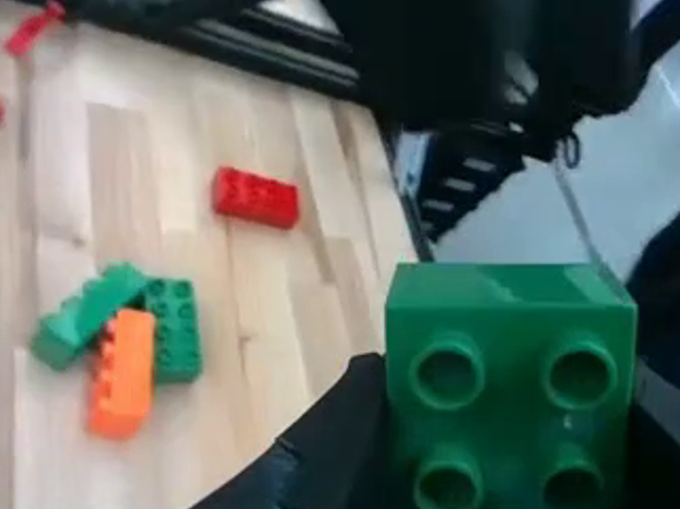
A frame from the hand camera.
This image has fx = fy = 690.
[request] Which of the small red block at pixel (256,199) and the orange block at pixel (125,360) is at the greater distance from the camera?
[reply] The small red block.
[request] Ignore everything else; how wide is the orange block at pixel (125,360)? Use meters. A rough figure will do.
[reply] 0.03 m.
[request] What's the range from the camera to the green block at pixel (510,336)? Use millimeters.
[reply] 84 mm.
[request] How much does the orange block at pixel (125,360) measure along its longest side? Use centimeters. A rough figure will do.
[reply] 7 cm.
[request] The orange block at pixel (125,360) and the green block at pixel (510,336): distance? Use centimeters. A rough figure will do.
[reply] 34 cm.
